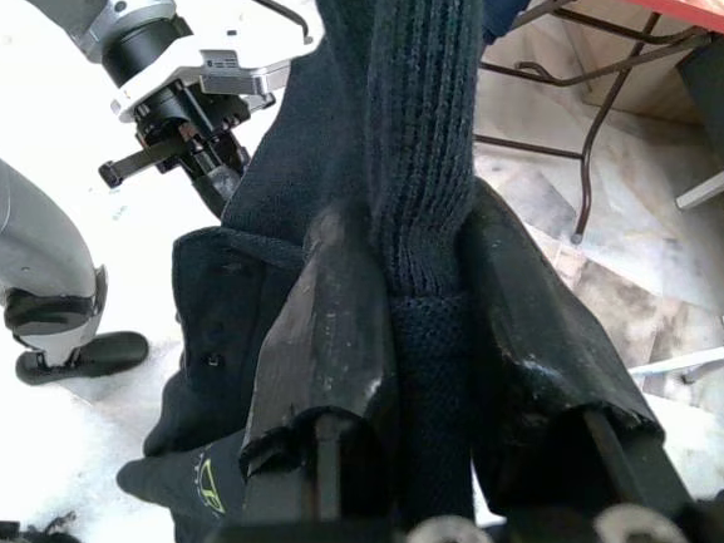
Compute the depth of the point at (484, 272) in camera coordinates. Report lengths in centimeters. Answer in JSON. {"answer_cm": 6.6}
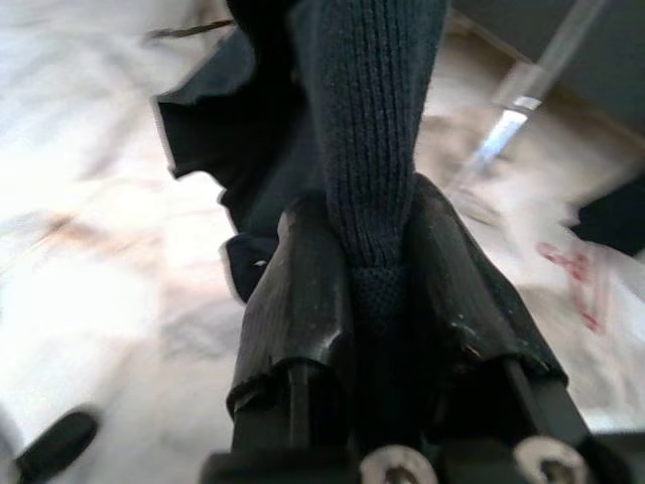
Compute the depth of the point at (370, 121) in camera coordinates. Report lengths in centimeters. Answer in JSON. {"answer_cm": 6.2}
